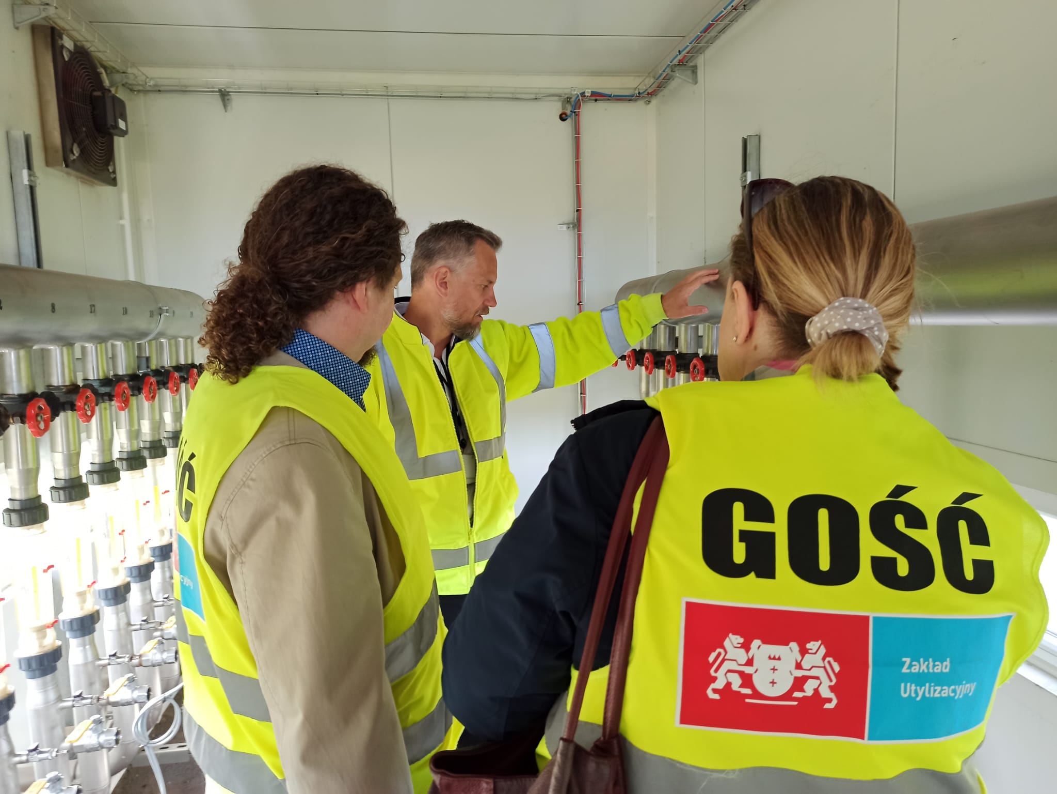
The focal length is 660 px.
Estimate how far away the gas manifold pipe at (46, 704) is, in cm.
156.2
